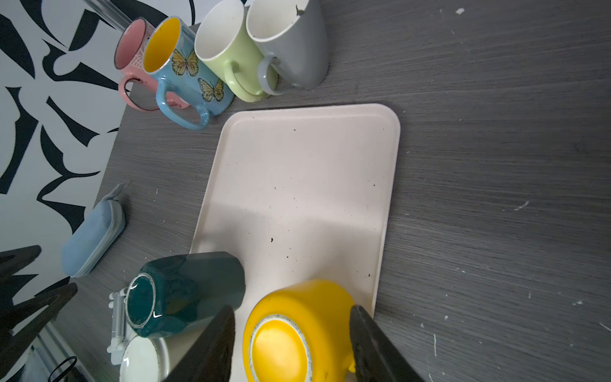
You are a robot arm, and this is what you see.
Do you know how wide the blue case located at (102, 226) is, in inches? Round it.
roughly 3 in

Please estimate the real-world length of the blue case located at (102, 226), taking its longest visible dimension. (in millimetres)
roughly 178 mm

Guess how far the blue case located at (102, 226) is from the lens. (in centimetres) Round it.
roughly 42 cm

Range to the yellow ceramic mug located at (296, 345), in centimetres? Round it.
roughly 15 cm

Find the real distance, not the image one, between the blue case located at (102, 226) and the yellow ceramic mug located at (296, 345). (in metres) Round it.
roughly 0.47 m

